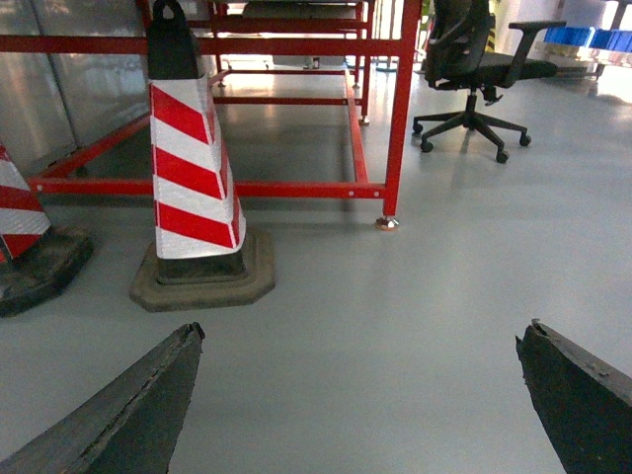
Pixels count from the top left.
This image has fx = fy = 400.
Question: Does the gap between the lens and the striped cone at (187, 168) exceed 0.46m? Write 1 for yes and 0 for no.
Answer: 1

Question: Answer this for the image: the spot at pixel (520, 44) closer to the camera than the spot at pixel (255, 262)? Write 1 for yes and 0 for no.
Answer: 0

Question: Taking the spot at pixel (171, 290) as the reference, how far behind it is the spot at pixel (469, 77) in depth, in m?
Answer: Relative to the camera, the spot at pixel (469, 77) is deeper than the spot at pixel (171, 290) by 0.84m.

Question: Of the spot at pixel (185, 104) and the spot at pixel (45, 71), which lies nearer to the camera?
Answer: Between the spot at pixel (185, 104) and the spot at pixel (45, 71), the one closer to the camera is the spot at pixel (185, 104).

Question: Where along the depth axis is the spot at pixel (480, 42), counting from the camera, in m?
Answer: The picture puts the spot at pixel (480, 42) at a depth of 1.74m.

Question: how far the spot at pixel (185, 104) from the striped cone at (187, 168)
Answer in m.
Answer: A string stretched from the spot at pixel (185, 104) to the striped cone at (187, 168) would measure 0.14m.

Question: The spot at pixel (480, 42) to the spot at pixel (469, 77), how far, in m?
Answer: The spot at pixel (469, 77) lies at a distance from the spot at pixel (480, 42) of about 0.15m.

